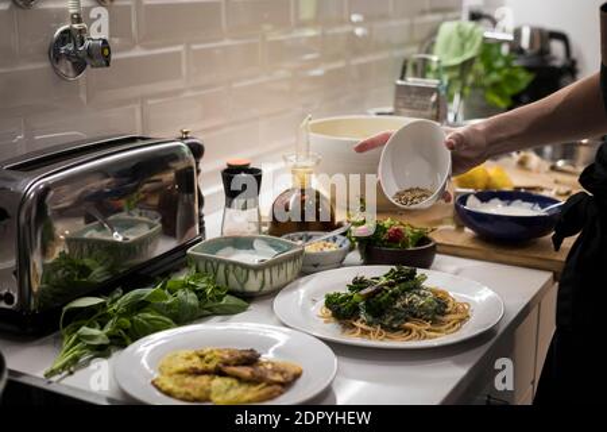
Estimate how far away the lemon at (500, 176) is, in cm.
191.5
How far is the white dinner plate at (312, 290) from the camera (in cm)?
126.8
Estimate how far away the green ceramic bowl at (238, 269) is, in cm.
130.2
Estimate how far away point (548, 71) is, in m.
3.111
